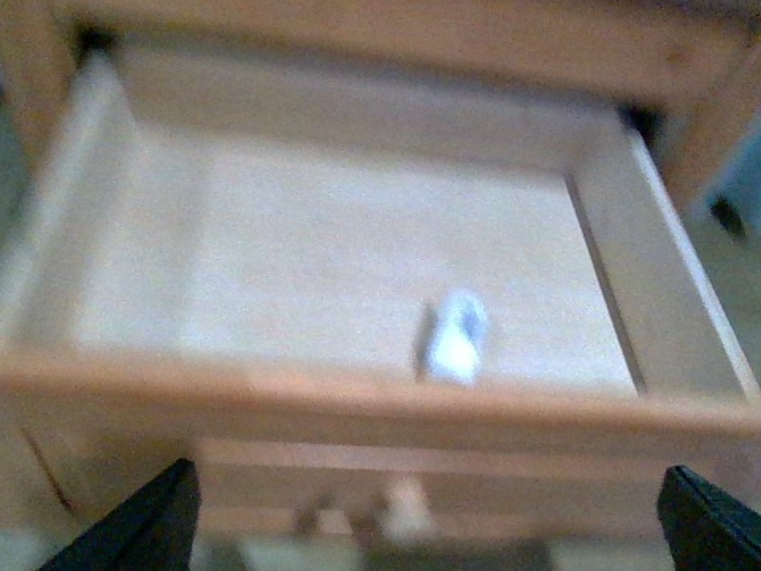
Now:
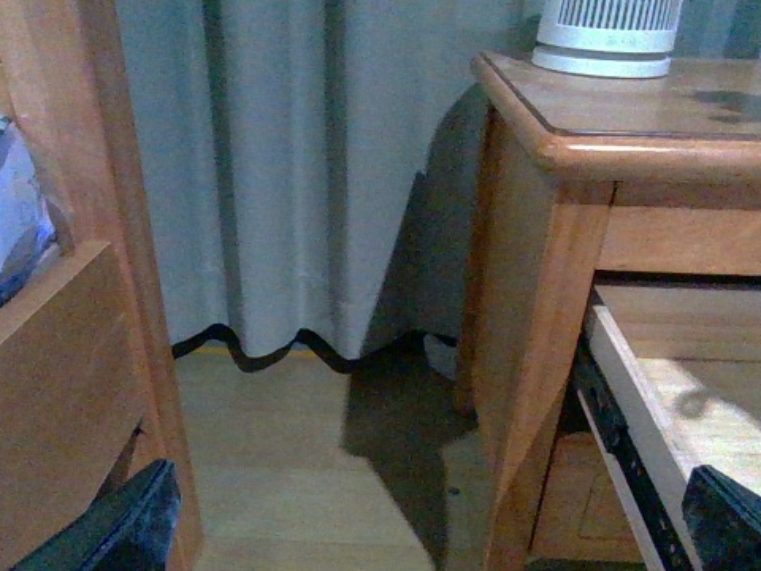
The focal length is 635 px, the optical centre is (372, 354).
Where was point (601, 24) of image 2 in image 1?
out of view
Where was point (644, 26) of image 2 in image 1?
out of view
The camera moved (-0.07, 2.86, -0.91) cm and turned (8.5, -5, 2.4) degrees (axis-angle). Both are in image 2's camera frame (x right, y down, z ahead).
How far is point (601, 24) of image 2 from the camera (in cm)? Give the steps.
Same point in image 1: out of view, so can't triangulate
Depth by eye ≈ 57.2 cm
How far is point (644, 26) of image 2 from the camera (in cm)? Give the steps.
Same point in image 1: out of view, so can't triangulate
Depth by eye ≈ 56.5 cm
